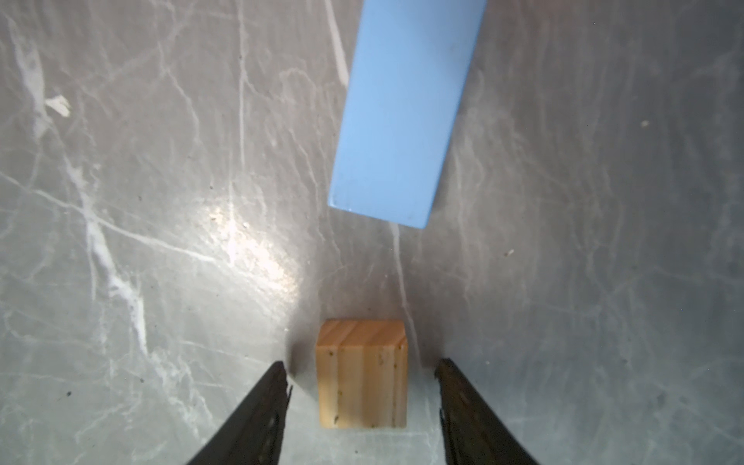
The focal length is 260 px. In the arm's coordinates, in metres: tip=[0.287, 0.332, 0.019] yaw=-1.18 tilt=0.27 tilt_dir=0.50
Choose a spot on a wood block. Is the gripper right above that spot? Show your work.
Wood block: pixel (360, 347)
Going straight down, the gripper lands at: (365, 375)
Error right in the picture ≈ -0.002 m
Error up in the picture ≈ 0.017 m
Picture right, in the arm's axes = (cos(yaw), sin(yaw)) = (cos(-1.18), sin(-1.18)) = (0.381, -0.925)
Picture up, in the arm's axes = (-sin(yaw), cos(yaw)) = (0.925, 0.381)
Move = error right × picture right + error up × picture up = -0.002 × (0.381, -0.925) + 0.017 × (0.925, 0.381) = (0.015, 0.008) m
Target = tip + move = (0.287, 0.332) + (0.015, 0.008) = (0.302, 0.340) m
Length of the move = √(0.015² + 0.008²) = 0.017 m
Lined up (within 0.02 m)? 0.017 < 0.02, so yes
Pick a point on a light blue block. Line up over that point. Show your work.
Light blue block: pixel (417, 37)
Going straight down, the gripper lands at: (365, 375)
Error right in the picture ≈ 0.012 m
Error up in the picture ≈ 0.098 m
Picture right, in the arm's axes = (cos(yaw), sin(yaw)) = (cos(-1.18), sin(-1.18)) = (0.381, -0.925)
Picture up, in the arm's axes = (-sin(yaw), cos(yaw)) = (0.925, 0.381)
Move = error right × picture right + error up × picture up = 0.012 × (0.381, -0.925) + 0.098 × (0.925, 0.381) = (0.095, 0.026) m
Target = tip + move = (0.287, 0.332) + (0.095, 0.026) = (0.382, 0.358) m
Length of the move = √(0.095² + 0.026²) = 0.098 m
Lined up already (within 0.02 m)? 0.098 ≥ 0.02, so no
